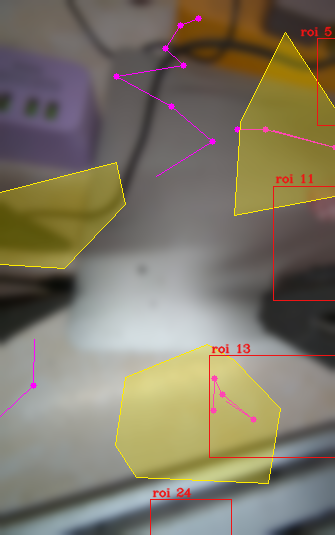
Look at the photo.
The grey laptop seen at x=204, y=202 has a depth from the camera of 12.1 centimetres.
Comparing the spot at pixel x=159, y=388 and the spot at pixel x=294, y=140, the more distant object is the spot at pixel x=294, y=140.
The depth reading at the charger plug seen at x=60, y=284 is 10.6 centimetres.
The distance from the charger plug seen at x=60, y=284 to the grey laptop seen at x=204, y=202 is 9.5 centimetres.
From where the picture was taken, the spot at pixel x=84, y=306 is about 10.1 centimetres away.
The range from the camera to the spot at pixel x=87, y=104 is 10.8 centimetres.
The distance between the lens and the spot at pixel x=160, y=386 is 11.0 centimetres.
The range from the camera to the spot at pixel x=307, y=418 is 11.8 centimetres.
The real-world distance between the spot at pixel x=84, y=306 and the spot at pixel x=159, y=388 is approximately 6.3 centimetres.
